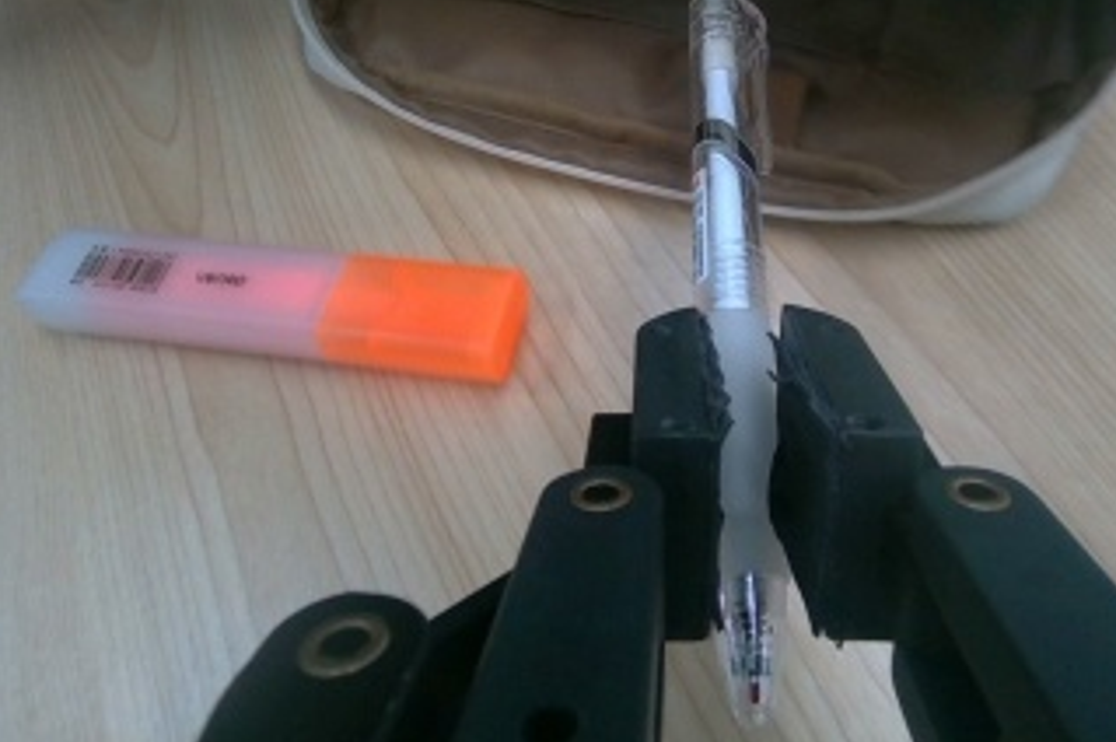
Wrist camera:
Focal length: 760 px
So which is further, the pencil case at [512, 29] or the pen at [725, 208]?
The pencil case.
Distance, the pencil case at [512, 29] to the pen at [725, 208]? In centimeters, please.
12.8 centimeters.
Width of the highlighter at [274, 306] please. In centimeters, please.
2.3 centimeters.
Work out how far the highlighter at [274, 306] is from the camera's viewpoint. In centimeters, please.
16.2 centimeters.
